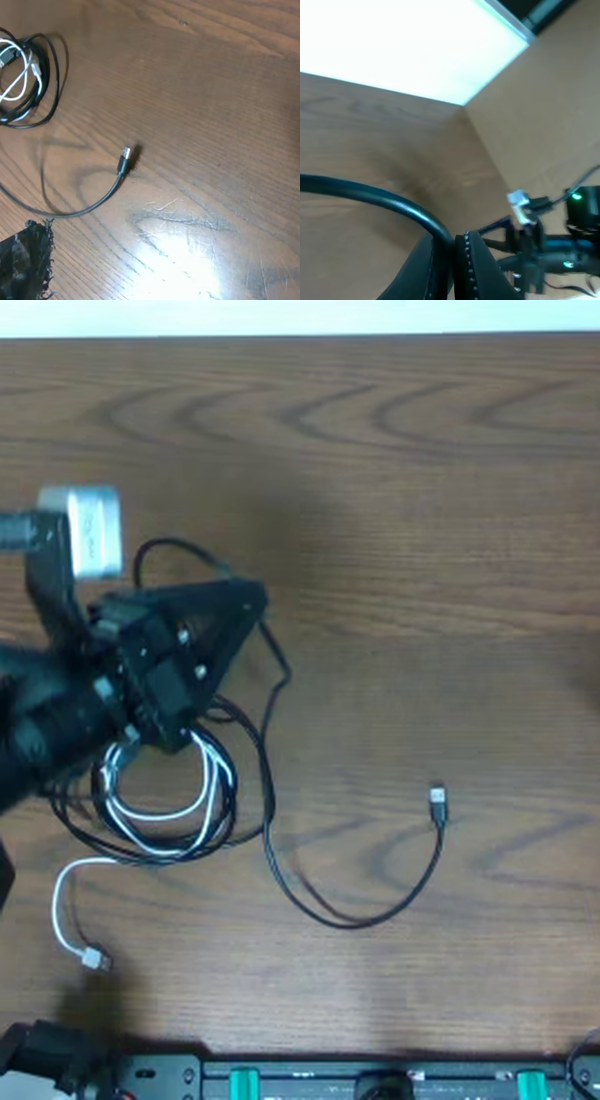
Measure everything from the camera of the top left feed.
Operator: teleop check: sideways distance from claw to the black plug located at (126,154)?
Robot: Left 6.3 cm.
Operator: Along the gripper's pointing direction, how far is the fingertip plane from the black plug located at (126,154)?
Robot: Approximately 21.4 cm.
